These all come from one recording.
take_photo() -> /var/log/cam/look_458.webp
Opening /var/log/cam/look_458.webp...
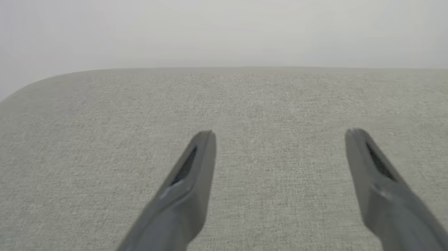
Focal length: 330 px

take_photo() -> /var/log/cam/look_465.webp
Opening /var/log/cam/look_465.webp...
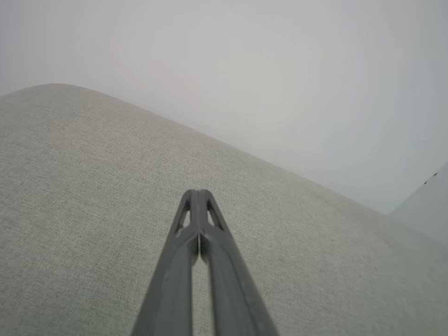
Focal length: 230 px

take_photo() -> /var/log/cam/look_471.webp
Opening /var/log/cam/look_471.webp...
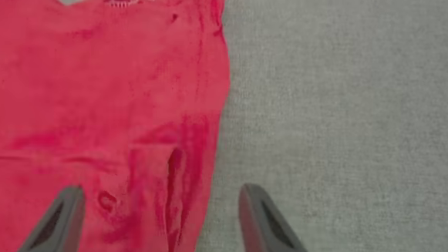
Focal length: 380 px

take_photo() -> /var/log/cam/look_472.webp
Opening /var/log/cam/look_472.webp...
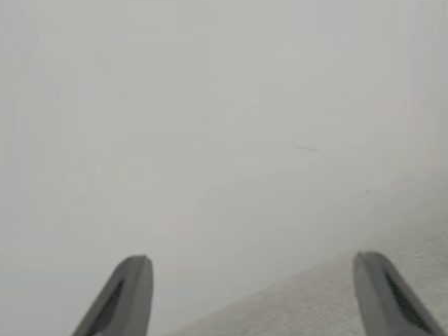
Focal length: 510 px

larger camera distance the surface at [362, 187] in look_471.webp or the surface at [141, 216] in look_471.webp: The surface at [362, 187] in look_471.webp
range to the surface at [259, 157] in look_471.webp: 7.5 inches
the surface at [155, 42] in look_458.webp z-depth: 24.0 inches
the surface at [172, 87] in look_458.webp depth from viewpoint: 16.1 inches
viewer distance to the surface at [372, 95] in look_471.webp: 8.6 inches
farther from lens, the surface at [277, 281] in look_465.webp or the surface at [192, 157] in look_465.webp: The surface at [192, 157] in look_465.webp
